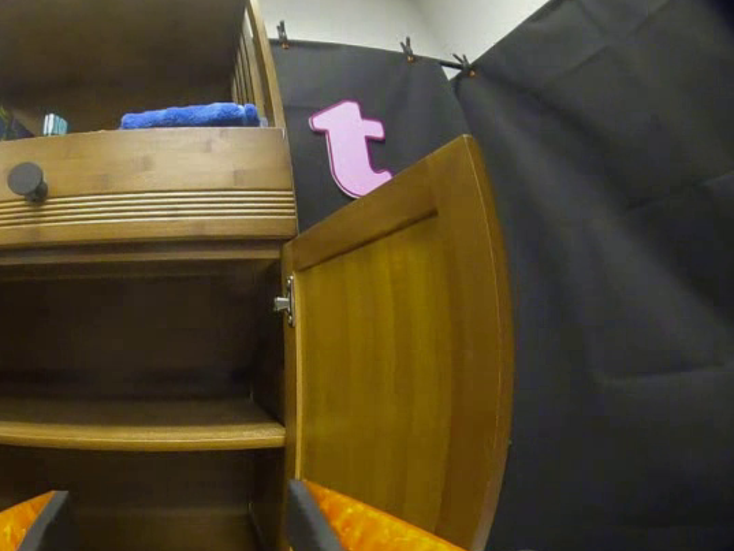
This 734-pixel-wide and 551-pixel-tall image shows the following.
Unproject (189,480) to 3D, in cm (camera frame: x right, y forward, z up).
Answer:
(-30.7, 70.6, -45.1)

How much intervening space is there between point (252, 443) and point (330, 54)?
1.21m

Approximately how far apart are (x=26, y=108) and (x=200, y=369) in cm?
78.3

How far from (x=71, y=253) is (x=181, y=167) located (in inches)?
6.47

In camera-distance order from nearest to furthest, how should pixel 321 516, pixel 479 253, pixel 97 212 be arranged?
1. pixel 321 516
2. pixel 479 253
3. pixel 97 212

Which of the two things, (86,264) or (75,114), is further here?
(75,114)

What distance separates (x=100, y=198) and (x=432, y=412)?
398 mm

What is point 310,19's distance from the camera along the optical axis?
2126mm

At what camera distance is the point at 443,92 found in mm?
1286

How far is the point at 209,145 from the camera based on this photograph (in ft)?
1.52

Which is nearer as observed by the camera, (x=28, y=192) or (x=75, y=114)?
(x=28, y=192)

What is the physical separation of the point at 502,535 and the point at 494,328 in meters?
1.14

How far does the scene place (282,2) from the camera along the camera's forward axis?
2079mm

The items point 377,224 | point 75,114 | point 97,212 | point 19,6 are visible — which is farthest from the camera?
point 75,114

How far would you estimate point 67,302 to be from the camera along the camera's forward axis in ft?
2.21

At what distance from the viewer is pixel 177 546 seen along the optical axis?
1.841 ft

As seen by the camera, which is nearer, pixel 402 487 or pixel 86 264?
pixel 402 487

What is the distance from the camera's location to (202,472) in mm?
720

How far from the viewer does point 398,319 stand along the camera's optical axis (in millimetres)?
280

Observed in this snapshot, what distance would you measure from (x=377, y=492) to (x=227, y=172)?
1.282 feet

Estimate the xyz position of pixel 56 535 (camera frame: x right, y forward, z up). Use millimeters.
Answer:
(-87, 89, -96)

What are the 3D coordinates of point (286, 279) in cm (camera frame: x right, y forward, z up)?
(-8.6, 46.5, -0.5)

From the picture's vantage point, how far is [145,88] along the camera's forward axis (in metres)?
0.84
